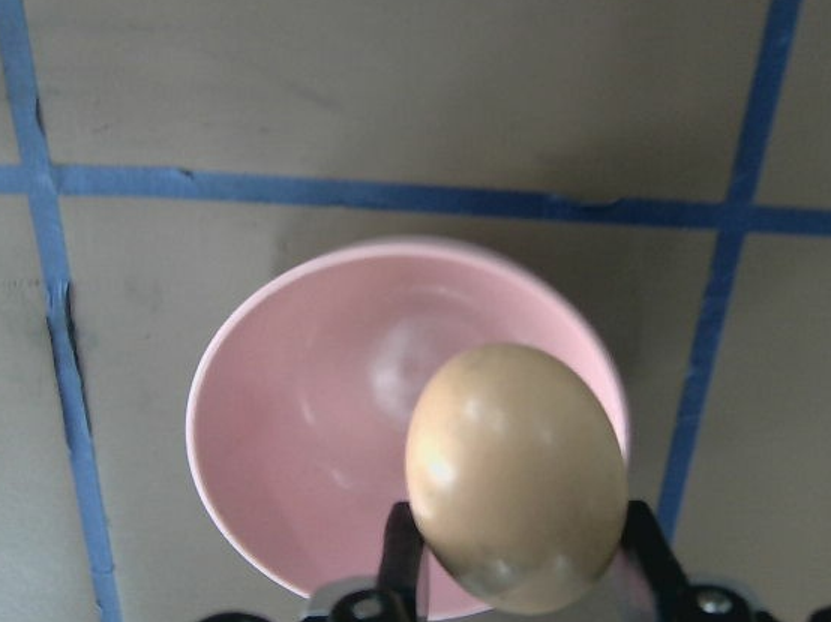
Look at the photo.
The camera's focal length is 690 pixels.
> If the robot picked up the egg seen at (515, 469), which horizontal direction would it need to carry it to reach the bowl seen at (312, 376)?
left
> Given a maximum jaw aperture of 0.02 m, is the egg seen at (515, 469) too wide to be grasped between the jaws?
yes
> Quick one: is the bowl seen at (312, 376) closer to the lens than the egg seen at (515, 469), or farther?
farther
